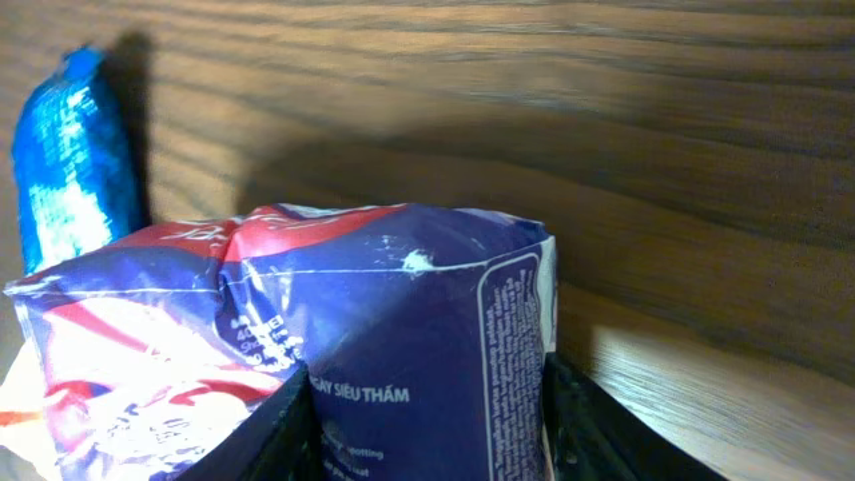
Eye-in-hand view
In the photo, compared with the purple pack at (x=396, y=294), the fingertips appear lower.
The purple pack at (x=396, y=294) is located 3.4 centimetres from the end effector's fingertips.
